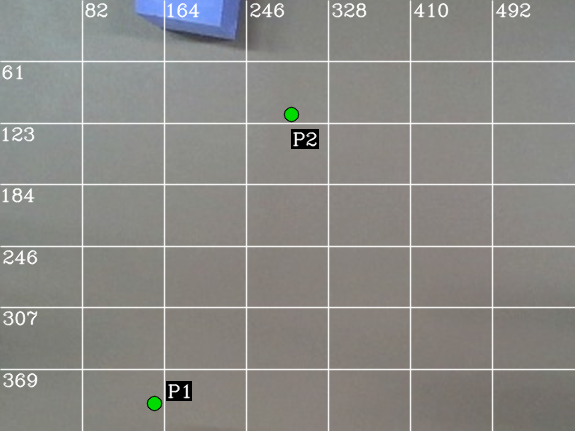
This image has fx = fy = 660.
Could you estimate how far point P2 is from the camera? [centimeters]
Around 53.2 centimetres.
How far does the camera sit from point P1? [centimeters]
Somewhere near 57.1 centimetres.
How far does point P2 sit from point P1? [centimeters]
approx 27.4 centimetres
